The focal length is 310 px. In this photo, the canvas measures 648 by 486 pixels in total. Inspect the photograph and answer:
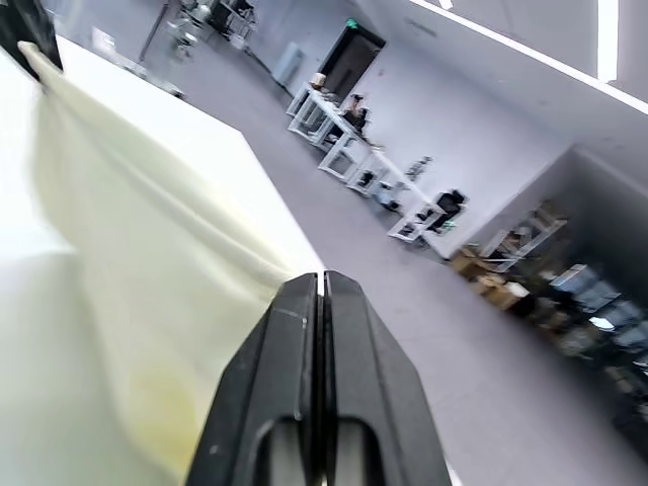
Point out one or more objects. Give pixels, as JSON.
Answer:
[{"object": "T-shirt", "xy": [133, 304]}]

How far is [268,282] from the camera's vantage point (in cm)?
11.5

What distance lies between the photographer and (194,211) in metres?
0.136
